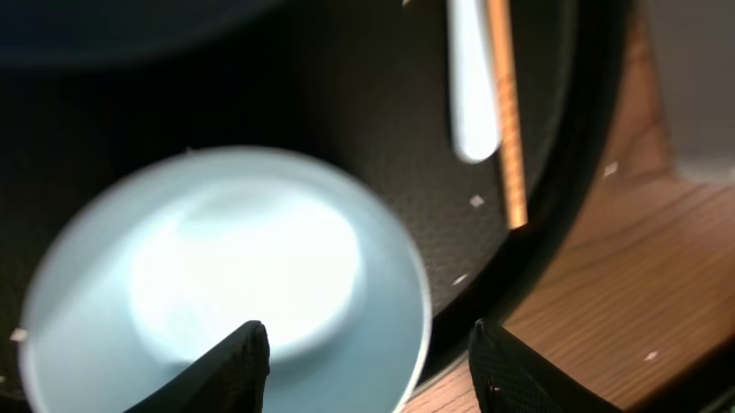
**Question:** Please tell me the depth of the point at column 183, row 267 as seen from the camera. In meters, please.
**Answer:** approximately 0.148 meters

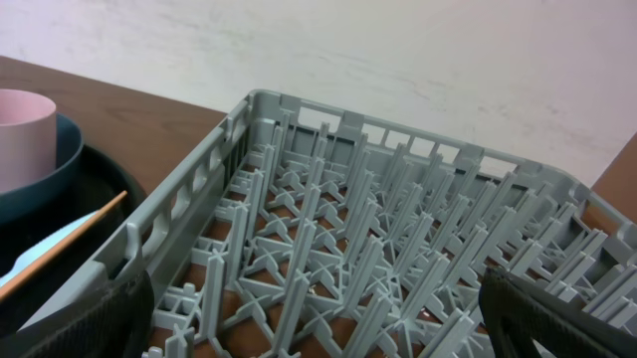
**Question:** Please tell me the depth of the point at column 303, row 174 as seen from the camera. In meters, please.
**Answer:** approximately 0.449 meters

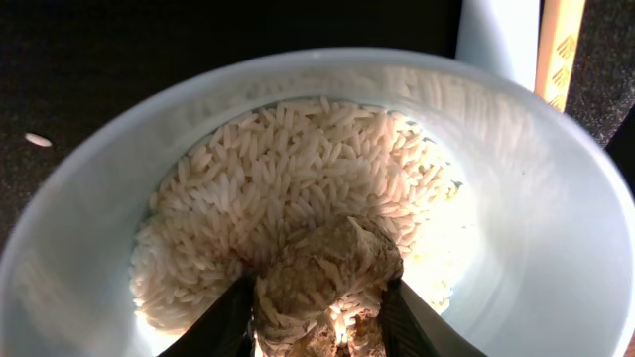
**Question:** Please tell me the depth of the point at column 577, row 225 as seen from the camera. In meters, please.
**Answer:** approximately 0.064 meters

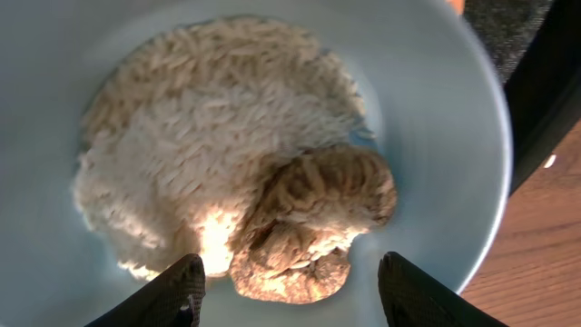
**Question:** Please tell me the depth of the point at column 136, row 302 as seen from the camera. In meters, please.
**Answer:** approximately 0.062 meters

